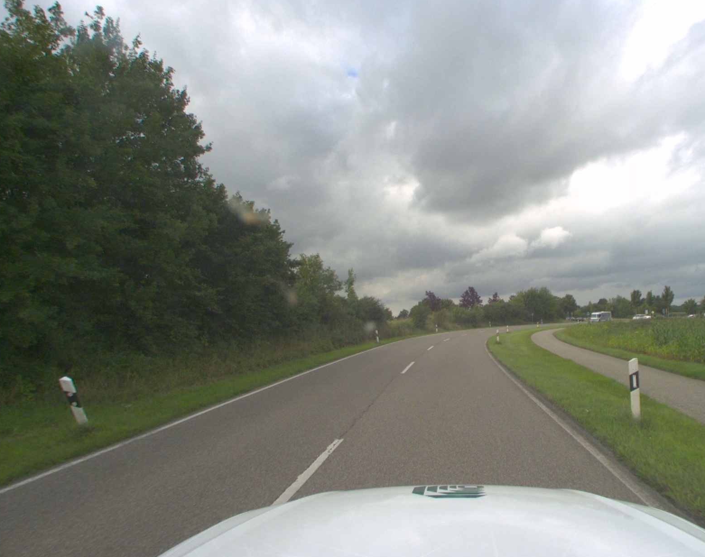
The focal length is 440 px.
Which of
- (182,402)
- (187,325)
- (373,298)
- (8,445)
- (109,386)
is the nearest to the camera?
(8,445)

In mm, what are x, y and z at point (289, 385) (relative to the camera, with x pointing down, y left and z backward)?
(2815, 1532, -11894)

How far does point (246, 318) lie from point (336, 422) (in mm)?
16100

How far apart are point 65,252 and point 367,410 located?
946cm

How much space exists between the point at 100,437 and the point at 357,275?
3403 centimetres

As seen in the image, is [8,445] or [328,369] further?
[328,369]

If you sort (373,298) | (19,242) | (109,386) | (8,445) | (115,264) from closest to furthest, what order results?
(8,445) < (19,242) < (109,386) < (115,264) < (373,298)

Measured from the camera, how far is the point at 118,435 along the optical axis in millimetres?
7197

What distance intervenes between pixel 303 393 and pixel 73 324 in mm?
7015

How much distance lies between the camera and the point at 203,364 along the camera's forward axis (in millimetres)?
17221

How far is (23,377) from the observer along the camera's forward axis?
465 inches

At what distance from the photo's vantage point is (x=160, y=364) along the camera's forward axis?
15433mm

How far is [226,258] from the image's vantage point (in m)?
18.7

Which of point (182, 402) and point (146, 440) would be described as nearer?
point (146, 440)

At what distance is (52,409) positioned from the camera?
10.7 m

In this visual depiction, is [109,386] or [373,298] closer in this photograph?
[109,386]

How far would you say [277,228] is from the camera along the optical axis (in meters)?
21.6

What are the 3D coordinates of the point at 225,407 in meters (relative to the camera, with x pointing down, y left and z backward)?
(2.56, 2.41, -9.20)

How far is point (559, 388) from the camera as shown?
28.5ft

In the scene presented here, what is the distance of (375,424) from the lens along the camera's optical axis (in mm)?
6658

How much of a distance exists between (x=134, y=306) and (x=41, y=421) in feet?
23.8

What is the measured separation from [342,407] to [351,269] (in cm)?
3233

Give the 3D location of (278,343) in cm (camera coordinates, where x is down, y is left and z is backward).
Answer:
(345, 364, -2413)
